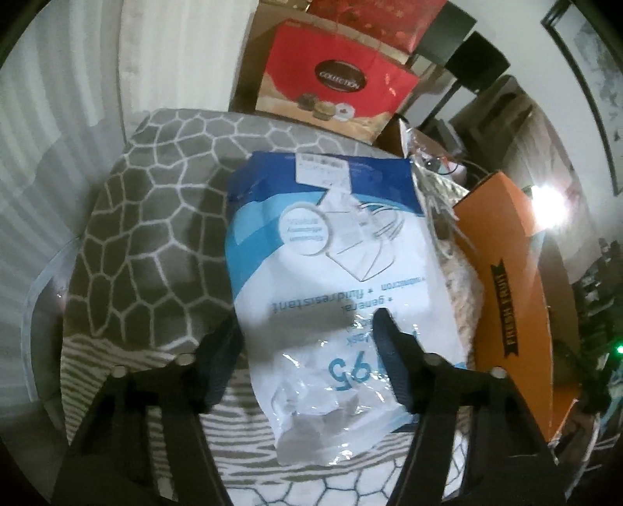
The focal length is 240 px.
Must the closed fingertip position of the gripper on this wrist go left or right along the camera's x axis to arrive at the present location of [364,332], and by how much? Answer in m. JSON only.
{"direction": "right", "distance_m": 0.032}

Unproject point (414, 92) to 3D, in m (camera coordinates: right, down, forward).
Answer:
(0.459, -0.690, 0.811)

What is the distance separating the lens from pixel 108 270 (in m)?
0.125

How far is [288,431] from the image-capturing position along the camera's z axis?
4.10 inches

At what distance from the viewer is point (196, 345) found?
5.10 inches

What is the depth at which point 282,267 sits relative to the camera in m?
0.121

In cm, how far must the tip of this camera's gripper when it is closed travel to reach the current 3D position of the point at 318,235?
4.4

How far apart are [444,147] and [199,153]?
37.93 inches

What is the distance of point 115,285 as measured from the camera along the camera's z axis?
4.87 inches

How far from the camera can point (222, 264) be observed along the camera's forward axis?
0.157 meters

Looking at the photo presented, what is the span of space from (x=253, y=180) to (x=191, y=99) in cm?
30.3

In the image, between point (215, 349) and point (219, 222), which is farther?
point (219, 222)

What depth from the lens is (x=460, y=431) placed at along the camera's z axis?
15.1 cm

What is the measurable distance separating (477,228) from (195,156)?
30.4 centimetres

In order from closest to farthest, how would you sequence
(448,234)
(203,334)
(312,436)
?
(312,436) → (203,334) → (448,234)

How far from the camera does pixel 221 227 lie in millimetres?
168

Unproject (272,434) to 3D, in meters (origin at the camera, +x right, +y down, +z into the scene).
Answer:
(-0.023, 0.116, 0.119)

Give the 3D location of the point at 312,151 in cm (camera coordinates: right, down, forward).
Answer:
(0.3, -10.1, 23.2)

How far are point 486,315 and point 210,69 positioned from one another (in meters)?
0.495

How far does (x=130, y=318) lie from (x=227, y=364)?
0.294 feet

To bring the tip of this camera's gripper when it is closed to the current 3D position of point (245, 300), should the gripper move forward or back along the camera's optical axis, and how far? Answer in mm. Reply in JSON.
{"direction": "back", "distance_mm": 24}

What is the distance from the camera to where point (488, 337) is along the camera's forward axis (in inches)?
7.32

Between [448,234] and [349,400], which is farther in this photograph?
[448,234]

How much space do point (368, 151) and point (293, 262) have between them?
0.666ft

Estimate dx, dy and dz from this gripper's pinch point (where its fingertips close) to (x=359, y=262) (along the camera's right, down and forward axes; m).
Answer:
(0.031, -0.028, 0.014)

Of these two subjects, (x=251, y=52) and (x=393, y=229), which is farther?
(x=251, y=52)

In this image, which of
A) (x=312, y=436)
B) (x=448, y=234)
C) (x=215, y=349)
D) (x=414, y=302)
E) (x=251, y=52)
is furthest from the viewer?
(x=251, y=52)
